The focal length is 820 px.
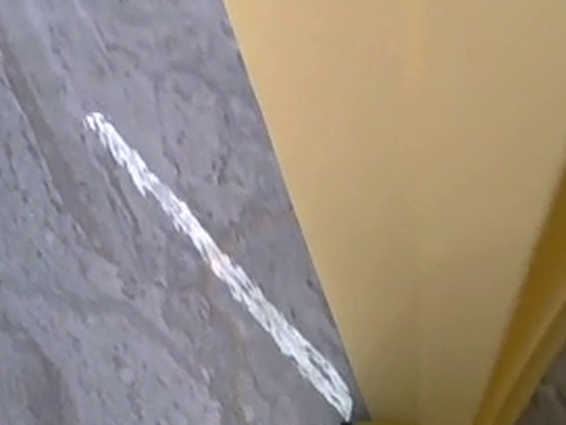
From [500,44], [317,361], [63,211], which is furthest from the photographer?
[63,211]

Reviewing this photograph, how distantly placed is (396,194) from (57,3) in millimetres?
55

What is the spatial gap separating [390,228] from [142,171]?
0.04m

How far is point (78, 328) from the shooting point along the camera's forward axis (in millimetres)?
126

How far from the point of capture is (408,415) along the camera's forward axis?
8.8 cm

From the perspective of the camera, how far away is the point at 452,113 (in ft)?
0.24

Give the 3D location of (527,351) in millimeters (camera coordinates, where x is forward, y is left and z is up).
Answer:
(76, -23, -13)

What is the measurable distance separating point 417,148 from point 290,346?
33 millimetres

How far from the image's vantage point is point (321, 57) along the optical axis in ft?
0.26

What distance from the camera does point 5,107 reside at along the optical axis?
0.397ft

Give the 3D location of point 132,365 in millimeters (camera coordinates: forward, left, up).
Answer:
(120, 21, -22)

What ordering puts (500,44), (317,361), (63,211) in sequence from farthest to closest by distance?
(63,211)
(317,361)
(500,44)

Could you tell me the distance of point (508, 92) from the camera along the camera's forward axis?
68 millimetres

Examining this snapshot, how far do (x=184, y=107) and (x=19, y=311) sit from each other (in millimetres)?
57

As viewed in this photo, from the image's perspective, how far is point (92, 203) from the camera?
11.4 cm

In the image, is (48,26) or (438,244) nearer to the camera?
(438,244)

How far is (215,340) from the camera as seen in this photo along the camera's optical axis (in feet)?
0.35

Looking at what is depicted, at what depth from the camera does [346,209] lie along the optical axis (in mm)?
84

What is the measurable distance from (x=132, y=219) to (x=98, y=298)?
0.055 ft

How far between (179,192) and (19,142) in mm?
34

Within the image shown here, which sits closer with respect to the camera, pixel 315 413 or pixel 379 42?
pixel 379 42

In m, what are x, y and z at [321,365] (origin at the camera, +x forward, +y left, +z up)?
(0.095, -0.005, -0.018)
